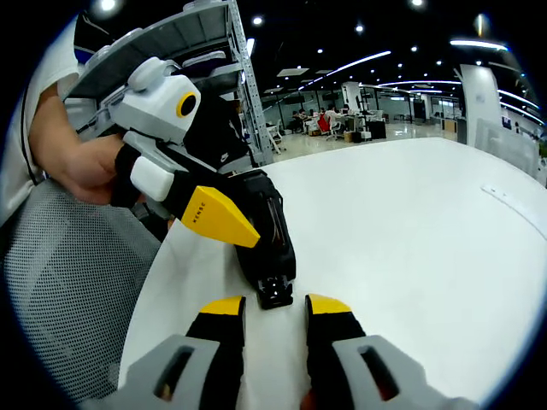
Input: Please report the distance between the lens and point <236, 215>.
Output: 10.6 centimeters
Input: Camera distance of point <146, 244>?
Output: 22.9 centimeters
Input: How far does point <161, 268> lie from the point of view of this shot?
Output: 19.4 centimeters
